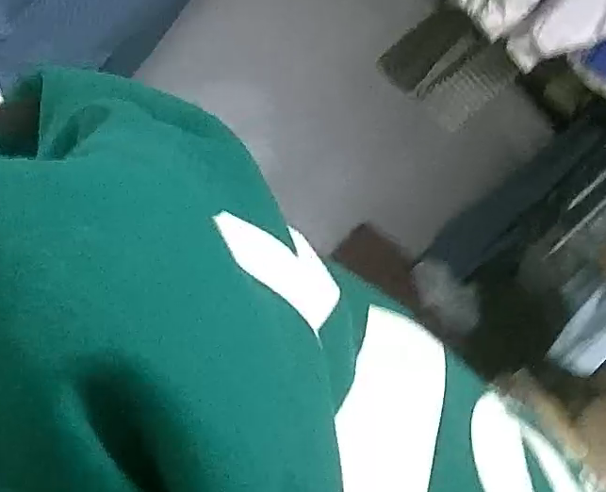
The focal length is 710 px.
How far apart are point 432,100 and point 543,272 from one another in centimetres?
54.9

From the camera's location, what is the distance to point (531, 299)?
182.8cm

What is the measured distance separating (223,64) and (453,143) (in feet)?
2.449

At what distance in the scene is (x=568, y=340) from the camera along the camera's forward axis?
4.466ft

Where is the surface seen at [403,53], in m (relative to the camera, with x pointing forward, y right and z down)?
(1.775, 0.266, -0.500)

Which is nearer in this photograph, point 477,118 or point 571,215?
point 571,215

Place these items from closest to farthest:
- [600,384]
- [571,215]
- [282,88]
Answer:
[571,215] < [600,384] < [282,88]

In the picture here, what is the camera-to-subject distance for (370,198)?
88.69 inches

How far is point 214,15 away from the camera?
1926mm

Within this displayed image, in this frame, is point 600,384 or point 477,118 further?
point 477,118

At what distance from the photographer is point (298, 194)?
2219 millimetres

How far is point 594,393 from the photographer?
1630mm

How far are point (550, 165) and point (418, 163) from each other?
418mm

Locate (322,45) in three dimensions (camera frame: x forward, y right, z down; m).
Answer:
(2.007, 0.068, -0.584)

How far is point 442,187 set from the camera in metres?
2.262

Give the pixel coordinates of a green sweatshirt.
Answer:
(109, 331)

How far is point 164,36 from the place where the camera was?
6.344 ft

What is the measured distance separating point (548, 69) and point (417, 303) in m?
0.694
